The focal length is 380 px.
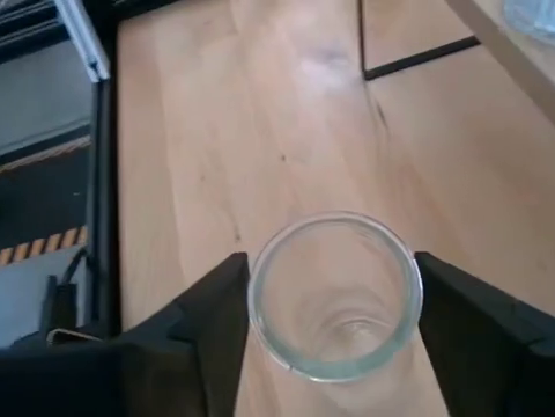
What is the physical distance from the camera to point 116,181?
33.8cm

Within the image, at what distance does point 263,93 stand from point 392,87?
0.383ft

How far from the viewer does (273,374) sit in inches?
8.85

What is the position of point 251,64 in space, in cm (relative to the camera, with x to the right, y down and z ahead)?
(-2.5, -14.3, 37.2)

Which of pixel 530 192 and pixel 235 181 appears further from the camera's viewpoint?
pixel 235 181

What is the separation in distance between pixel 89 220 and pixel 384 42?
1.001ft

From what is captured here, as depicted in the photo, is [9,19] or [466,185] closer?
[466,185]

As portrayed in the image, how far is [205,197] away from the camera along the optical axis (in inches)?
11.94

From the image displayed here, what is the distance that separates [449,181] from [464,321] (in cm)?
21.0

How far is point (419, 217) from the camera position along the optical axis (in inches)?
9.88

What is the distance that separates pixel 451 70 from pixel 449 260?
174 millimetres

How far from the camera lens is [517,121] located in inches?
10.60

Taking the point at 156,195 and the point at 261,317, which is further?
the point at 156,195

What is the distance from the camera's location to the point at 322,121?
314 millimetres

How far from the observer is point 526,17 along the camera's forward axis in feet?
0.40

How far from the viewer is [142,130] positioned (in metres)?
0.36

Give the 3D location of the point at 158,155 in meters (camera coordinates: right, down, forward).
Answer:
(-0.105, -0.047, 0.340)
